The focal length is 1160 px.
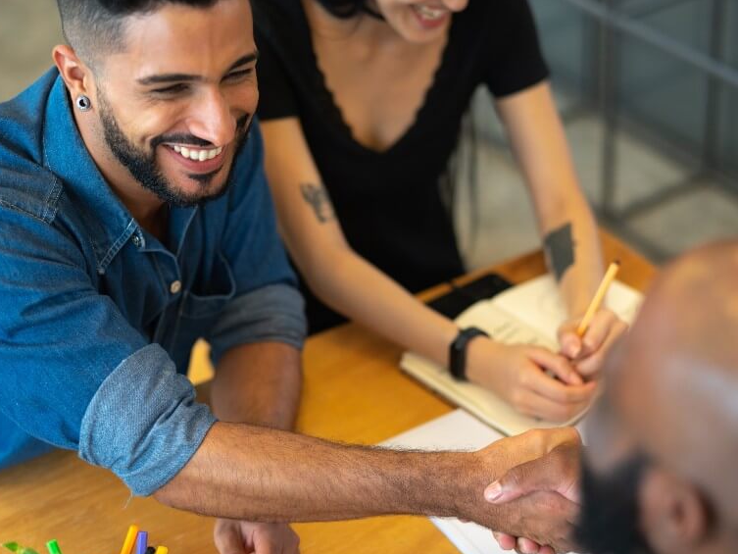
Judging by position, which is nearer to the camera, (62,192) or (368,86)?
(62,192)

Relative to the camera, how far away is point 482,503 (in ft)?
4.09

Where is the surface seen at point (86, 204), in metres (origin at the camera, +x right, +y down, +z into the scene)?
(-0.32, -0.08, 1.33)

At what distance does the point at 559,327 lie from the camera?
1.61 m

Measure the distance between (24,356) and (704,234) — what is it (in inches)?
97.3

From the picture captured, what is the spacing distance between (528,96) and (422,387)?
0.57 m

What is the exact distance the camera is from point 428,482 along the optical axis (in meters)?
1.25

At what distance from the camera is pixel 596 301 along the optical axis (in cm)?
150

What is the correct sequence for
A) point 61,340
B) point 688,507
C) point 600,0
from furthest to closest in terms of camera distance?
point 600,0 > point 61,340 > point 688,507

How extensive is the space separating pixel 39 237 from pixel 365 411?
503mm

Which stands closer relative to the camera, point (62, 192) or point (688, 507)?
point (688, 507)

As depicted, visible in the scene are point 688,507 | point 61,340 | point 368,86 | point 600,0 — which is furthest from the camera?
point 600,0

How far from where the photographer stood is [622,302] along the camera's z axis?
166cm

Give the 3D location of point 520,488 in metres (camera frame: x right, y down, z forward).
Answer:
(0.16, 0.23, 1.23)

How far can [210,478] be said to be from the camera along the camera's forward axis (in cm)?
123

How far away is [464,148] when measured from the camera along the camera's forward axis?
82.5 inches

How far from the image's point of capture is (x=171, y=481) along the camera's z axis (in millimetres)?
1233

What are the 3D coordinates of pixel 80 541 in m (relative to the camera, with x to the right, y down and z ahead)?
(-0.33, 0.31, 1.35)

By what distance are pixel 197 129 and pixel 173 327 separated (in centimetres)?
37

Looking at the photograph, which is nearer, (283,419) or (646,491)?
(646,491)

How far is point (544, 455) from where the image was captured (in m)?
1.27

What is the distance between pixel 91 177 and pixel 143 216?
15cm

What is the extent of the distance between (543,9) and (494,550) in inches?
106
